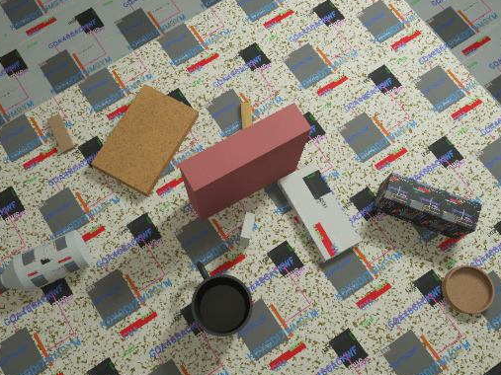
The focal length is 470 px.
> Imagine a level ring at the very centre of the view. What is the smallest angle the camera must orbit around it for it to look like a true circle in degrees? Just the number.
18
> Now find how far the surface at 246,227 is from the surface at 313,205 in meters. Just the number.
0.135
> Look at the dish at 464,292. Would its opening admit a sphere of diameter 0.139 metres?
No.
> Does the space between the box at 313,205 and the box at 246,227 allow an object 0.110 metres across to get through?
No.
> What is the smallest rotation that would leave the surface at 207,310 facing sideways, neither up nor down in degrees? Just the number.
89
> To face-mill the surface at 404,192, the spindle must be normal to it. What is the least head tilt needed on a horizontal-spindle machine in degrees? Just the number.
90
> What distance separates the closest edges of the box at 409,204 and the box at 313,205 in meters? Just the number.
0.050
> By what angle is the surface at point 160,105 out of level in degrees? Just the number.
0
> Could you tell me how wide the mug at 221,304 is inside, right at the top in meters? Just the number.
0.083
